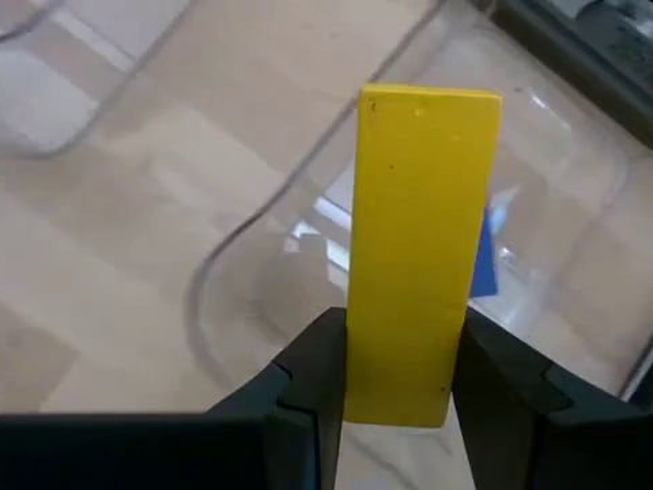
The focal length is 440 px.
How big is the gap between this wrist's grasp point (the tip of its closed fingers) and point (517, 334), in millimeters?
187

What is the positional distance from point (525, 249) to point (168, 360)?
0.718ft

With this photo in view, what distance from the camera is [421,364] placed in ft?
0.306

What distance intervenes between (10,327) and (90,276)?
0.046 meters

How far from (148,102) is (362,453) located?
23.1cm

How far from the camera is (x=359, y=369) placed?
9.5cm

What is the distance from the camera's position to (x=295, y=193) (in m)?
0.257

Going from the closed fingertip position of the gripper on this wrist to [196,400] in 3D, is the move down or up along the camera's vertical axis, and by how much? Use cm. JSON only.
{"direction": "down", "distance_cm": 6.5}

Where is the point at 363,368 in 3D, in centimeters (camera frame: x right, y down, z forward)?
(0.8, 2.7, 9.5)

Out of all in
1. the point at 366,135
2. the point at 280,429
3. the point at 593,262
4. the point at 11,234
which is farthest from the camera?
the point at 593,262

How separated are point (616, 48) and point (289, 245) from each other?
0.243m

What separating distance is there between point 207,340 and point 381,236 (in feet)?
0.615

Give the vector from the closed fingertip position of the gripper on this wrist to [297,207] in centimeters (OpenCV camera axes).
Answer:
(-3.5, -4.1, 14.8)

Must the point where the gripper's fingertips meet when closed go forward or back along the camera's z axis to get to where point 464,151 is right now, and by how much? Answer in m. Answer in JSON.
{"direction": "back", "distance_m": 0.031}

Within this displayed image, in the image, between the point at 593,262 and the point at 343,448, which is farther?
the point at 593,262

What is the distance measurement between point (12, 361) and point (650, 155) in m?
0.399

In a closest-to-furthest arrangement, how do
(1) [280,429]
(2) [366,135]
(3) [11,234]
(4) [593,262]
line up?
1. (1) [280,429]
2. (2) [366,135]
3. (3) [11,234]
4. (4) [593,262]

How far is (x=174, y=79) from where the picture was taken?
0.255 m

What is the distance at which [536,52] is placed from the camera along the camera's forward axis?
27.4 cm

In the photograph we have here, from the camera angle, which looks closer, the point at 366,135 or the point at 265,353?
the point at 366,135

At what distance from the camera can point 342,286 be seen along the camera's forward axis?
0.255m

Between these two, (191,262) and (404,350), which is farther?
(191,262)

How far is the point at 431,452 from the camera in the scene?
9.99 inches

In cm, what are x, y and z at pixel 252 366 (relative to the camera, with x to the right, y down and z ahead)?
(-4.1, 6.8, 24.8)

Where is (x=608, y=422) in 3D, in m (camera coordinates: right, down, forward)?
(0.030, 0.019, 0.044)

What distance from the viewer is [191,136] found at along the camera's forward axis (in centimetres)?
25.4

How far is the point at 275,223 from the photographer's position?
10.02 inches
